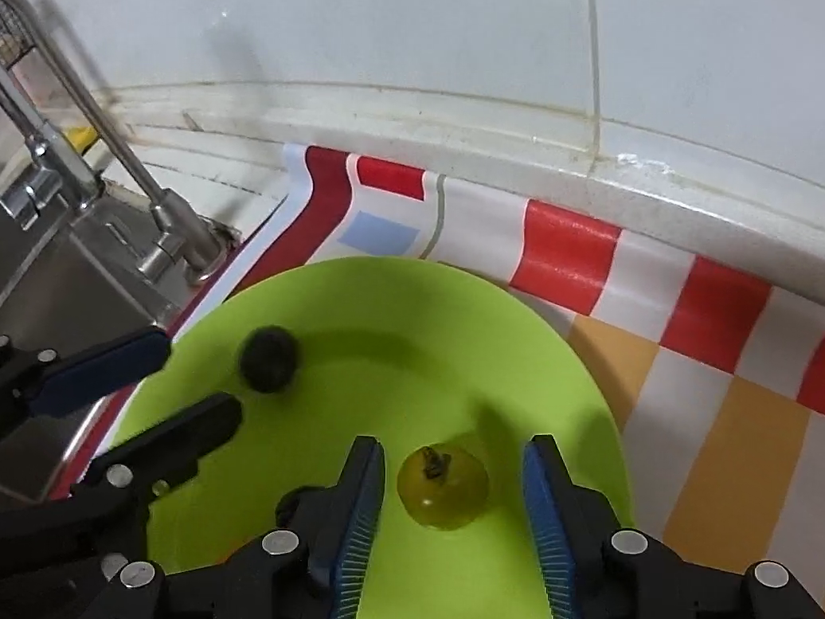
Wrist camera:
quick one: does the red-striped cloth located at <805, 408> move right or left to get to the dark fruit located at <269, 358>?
left
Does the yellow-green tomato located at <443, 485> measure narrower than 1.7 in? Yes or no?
yes
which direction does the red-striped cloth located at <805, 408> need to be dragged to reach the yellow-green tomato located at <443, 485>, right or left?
left
